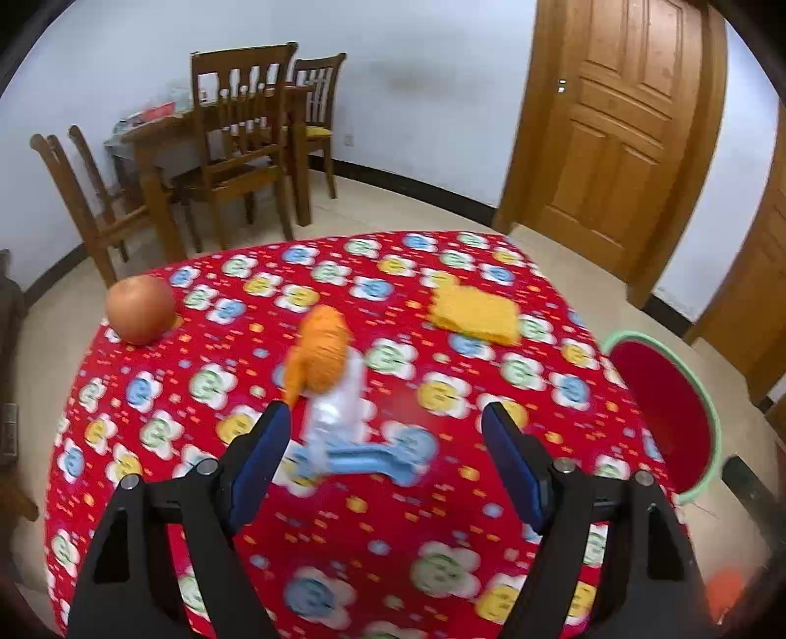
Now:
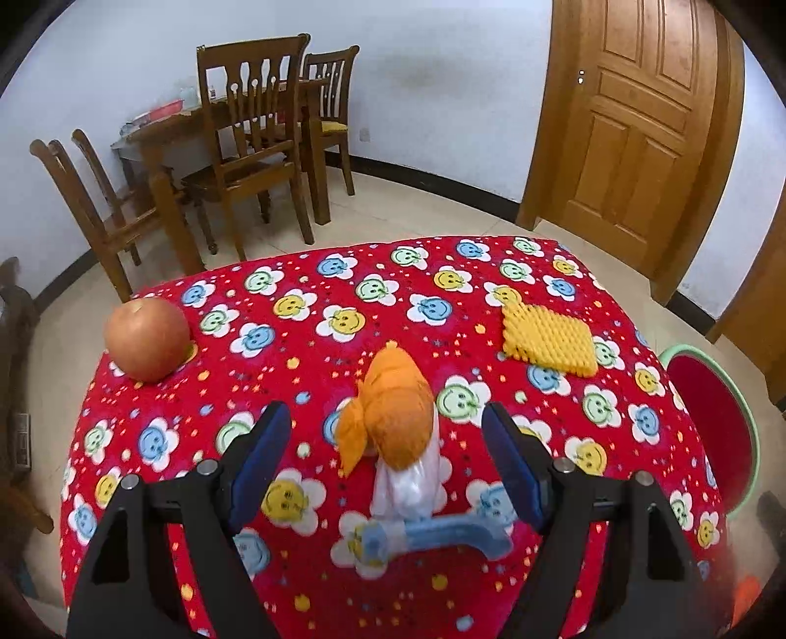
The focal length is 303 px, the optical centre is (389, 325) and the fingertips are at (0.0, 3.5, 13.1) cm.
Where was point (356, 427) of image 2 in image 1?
[292, 367]
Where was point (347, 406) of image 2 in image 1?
[290, 355]
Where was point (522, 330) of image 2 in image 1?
[452, 305]
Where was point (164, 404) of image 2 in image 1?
[150, 361]
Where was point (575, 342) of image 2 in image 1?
[500, 317]
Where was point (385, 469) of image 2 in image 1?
[313, 399]
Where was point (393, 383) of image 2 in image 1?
[316, 327]
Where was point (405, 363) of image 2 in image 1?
[331, 316]
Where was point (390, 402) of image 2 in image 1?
[313, 341]
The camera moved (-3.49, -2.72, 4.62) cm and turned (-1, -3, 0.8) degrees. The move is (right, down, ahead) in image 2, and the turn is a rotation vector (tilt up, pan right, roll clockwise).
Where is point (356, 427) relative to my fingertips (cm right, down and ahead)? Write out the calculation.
Same point in image 1: (292, 367)
Lens distortion: small
Corrected for the turn = (292, 367) rotated by (1, 3, -0.8) degrees = (310, 362)
Disparity in y = 362 - 427 = -65 px
Pixels from centre = 362 - 325 = 37 px
Depth = (focal length · move down - pixels from centre · move ahead) / disparity = (303 · (-2.72) - 37 · 4.62) / (-65) = (-824.16 - 170.94) / (-65) = -995.1 / (-65) = 15.3 cm
Right of the camera ≈ -1.8 cm
Down from the camera ≈ 5.4 cm
From the fingertips = (right, down, depth) - fingertips = (-1.8, 5.4, 15.3) - (0.0, 3.5, 13.1) = (-1.8, 1.9, 2.2) cm
Would closing now pinch that exact spot? no
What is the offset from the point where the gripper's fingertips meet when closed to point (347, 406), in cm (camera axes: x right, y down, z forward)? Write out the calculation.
Same point in image 1: (290, 355)
Lens distortion: small
Corrected for the turn = (290, 355) rotated by (1, 3, -0.8) degrees = (308, 350)
Disparity in y = 350 - 406 = -56 px
Pixels from centre = 350 - 325 = 25 px
Depth = (focal length · move down - pixels from centre · move ahead) / disparity = (303 · (-2.72) - 25 · 4.62) / (-56) = (-824.16 - 115.5) / (-56) = -939.66 / (-56) = 16.8 cm
Right of the camera = (x - centre x) · depth / focal length = (347 - 389) · 16.8 / 303 = -2.3 cm
Down from the camera = (y - centre y) · depth / focal length = (406 - 325) · 16.8 / 303 = 4.5 cm
From the fingertips = (right, down, depth) - fingertips = (-2.3, 4.5, 16.8) - (0.0, 3.5, 13.1) = (-2.3, 1.0, 3.7) cm
Would closing now pinch that exact spot? no
